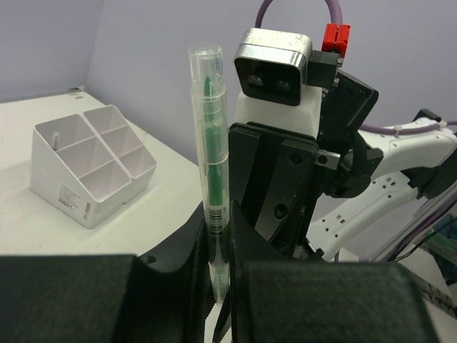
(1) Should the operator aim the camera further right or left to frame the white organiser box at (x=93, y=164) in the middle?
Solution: left
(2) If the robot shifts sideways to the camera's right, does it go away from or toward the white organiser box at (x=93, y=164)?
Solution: away from
